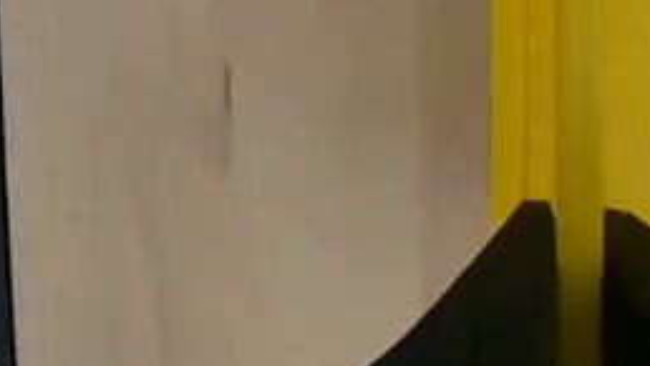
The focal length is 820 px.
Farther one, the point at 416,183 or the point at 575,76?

point at 416,183

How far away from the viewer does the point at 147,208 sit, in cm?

21.8

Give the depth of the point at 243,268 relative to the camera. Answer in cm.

21.7

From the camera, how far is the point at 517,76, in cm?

15.3

